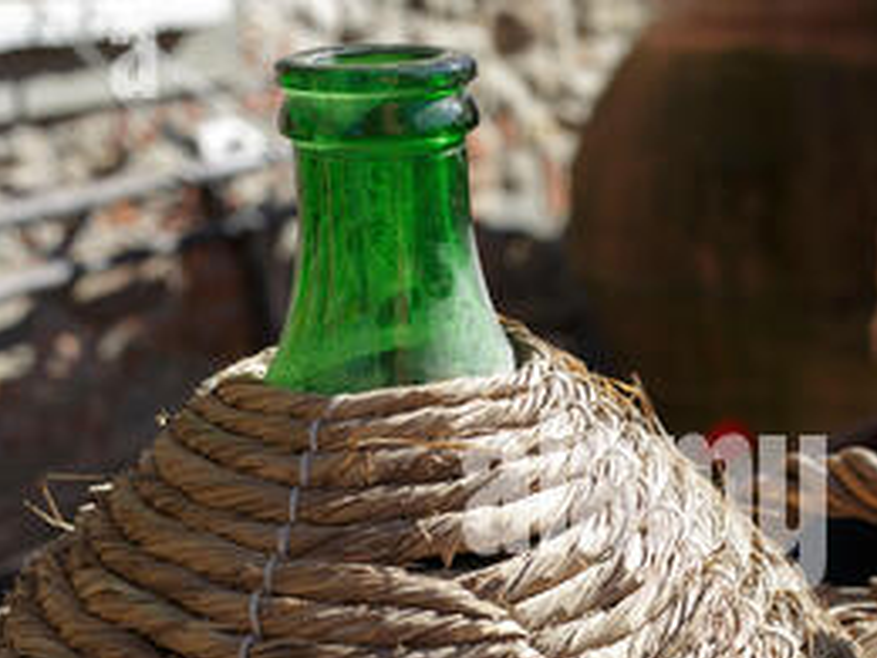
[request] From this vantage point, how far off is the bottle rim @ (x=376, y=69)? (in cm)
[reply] Its depth is about 93.0 cm.
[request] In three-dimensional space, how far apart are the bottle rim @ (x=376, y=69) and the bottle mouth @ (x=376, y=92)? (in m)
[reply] It's about 0.008 m.
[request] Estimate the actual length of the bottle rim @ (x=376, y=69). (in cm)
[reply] I make the bottle rim @ (x=376, y=69) about 6.6 cm.
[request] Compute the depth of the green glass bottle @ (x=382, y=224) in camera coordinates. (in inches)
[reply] 37.6 in from the camera.
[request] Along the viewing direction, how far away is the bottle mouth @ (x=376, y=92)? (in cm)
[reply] Estimated at 93.0 cm.
